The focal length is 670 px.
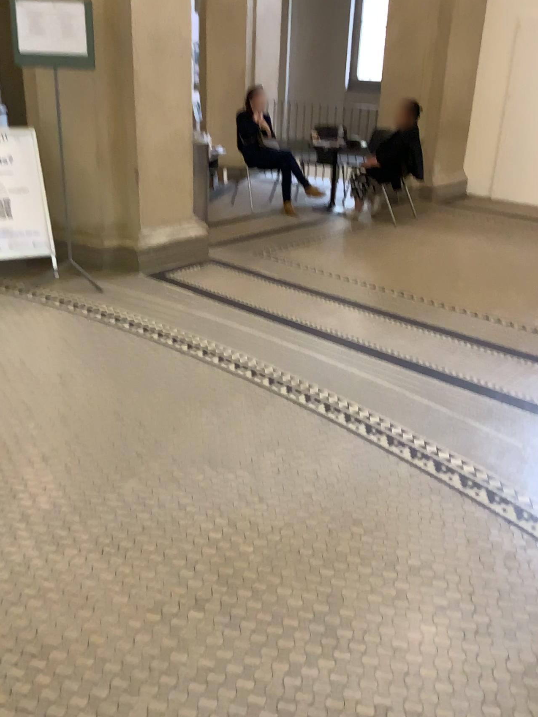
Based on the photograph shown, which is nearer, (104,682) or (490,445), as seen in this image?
(104,682)

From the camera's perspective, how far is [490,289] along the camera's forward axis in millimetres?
4796

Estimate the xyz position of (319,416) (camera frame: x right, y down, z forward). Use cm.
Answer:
(23, 27, 313)

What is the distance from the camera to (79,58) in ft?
13.6

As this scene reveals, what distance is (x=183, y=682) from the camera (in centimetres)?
180

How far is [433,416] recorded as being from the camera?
3.16 meters

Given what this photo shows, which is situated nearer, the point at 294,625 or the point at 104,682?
the point at 104,682

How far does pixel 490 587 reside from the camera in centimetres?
217

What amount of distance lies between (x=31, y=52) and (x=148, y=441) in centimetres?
275

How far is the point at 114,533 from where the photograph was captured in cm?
232

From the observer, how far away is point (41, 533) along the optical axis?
231cm

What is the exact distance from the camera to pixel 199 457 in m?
2.78

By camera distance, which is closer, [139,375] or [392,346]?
[139,375]

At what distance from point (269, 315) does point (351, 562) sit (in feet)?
7.50

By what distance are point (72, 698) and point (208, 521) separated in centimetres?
78

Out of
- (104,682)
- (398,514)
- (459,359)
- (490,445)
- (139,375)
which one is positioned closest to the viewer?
(104,682)

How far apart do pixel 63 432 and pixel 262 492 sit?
3.07 feet

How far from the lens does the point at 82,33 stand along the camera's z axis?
13.5 feet

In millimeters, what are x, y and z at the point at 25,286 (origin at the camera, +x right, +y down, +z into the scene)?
(-1681, -495, 4631)

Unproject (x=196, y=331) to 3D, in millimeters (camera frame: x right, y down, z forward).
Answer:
(-432, -163, 4006)

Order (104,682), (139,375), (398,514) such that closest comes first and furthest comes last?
(104,682), (398,514), (139,375)

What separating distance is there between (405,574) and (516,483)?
75 centimetres

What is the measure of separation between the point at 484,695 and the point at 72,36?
4.07 metres
